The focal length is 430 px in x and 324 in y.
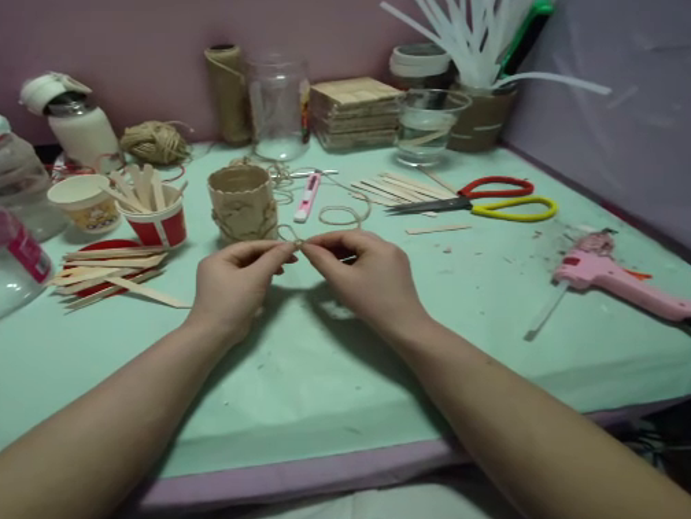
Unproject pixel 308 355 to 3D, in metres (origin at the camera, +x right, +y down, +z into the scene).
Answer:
(-0.035, 0.109, 0.390)

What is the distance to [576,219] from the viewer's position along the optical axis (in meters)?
0.554

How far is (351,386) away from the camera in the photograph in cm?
37.5

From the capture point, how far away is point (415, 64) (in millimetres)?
622

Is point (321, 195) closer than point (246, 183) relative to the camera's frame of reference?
No

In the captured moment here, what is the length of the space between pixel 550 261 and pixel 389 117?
34.6 centimetres

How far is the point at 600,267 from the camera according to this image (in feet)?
1.527

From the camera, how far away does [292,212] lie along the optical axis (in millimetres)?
540

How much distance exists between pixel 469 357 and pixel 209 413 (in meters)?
0.203

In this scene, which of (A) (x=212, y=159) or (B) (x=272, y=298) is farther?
(A) (x=212, y=159)

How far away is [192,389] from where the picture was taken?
0.325 metres

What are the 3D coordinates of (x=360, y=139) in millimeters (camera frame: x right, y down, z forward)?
(23, -250, 673)

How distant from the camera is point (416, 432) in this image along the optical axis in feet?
1.182

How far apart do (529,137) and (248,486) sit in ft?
2.125

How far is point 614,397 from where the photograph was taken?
1.341 ft

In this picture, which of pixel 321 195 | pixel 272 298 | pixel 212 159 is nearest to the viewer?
pixel 272 298

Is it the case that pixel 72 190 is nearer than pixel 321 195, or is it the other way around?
pixel 72 190

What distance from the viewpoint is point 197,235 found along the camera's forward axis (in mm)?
505

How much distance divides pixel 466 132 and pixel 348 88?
0.193 metres

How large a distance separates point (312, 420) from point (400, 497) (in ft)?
0.301

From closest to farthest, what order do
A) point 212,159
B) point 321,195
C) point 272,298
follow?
point 272,298 → point 321,195 → point 212,159

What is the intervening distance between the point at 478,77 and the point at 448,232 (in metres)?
0.294

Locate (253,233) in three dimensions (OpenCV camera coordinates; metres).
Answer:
(-0.100, -0.037, 0.456)
